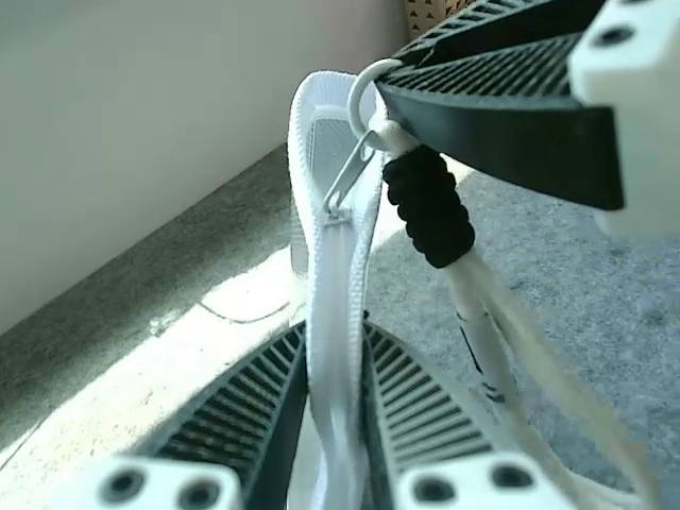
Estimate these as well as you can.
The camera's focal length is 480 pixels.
Query: When you look at this picture and think about how far things are from the camera, which would you say is nearer, the point at [164, 67] or the point at [520, 265]?
Result: The point at [520, 265]
Query: What distance separates the point at [204, 325] from the camera?
Result: About 15.3in
Query: which one closer to camera, the point at [651, 277] or the point at [81, 71]?
Result: The point at [651, 277]
Query: What's the camera's distance to the point at [146, 417]?
Result: About 13.5in
Query: Tell me the distance from the viewpoint to the point at [115, 447].
Result: About 13.0in
Query: how far away is the point at [115, 447] from the point at [204, 325]
Result: About 4.1in
Query: Determine the distance from the point at [146, 417] to the point at [81, 71].
Result: About 11.1in
